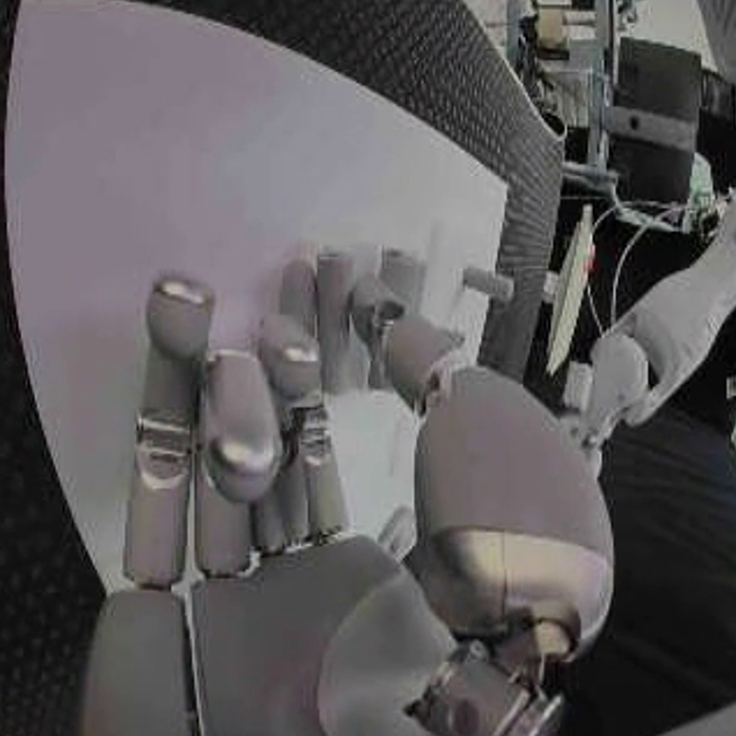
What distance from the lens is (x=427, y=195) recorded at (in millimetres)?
195

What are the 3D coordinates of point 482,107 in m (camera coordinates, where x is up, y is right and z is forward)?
(0.184, 0.104, 0.232)

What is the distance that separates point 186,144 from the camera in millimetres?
86

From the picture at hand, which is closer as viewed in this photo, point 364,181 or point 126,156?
point 126,156

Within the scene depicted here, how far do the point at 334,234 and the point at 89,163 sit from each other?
0.355 ft

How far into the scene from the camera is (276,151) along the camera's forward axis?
0.112 m

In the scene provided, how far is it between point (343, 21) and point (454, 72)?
115 millimetres

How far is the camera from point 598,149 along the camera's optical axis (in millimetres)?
826

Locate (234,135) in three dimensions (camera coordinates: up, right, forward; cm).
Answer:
(7.0, -4.9, 9.8)

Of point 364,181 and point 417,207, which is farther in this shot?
point 417,207

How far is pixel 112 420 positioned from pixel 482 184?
29.8 cm

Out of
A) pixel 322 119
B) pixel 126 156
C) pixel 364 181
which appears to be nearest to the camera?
pixel 126 156

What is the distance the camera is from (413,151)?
17.2cm

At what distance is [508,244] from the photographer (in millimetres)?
362

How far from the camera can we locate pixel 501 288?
0.768ft

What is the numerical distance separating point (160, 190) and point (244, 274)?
1.69 inches

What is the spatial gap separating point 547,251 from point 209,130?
660mm

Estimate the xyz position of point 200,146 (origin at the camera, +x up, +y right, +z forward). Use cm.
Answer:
(6.3, -5.8, 9.0)

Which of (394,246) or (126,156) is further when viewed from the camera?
(394,246)

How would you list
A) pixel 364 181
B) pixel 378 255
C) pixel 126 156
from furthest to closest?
pixel 378 255, pixel 364 181, pixel 126 156

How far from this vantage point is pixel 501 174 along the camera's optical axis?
11.57 inches

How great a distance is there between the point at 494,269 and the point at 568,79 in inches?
44.36

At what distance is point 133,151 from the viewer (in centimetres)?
7.4
